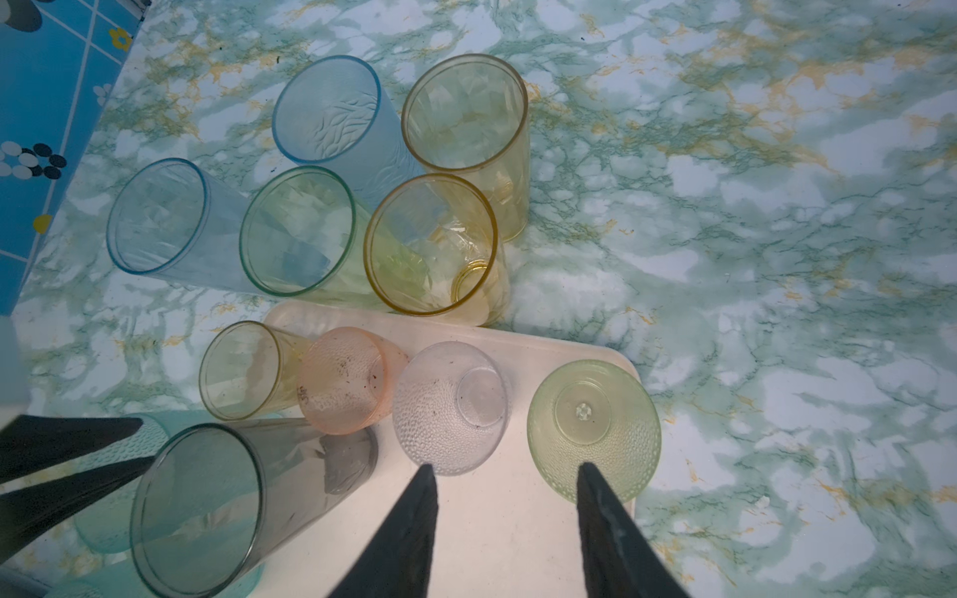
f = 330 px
From the camera's view, a person staring at the short green tumbler located at (593, 429) hears 'look at the tall green tumbler located at (298, 230)'. Which way do they turn, left or right?
Answer:
Left
Which side, right or left, should the arm veer to deliberately nudge the tall green tumbler located at (298, 230)?
Answer:
Left
Scanning upward from the bottom edge of the image, which of the short green tumbler located at (593, 429) or the tall green tumbler located at (298, 230) do you hit first?
Answer:
The short green tumbler
